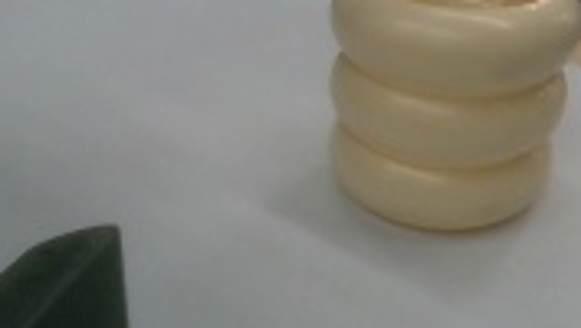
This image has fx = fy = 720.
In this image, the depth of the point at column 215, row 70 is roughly 448 mm.
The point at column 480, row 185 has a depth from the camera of 292 mm.
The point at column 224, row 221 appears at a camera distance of 321 mm.
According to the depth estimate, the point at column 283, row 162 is 360 mm from the camera.
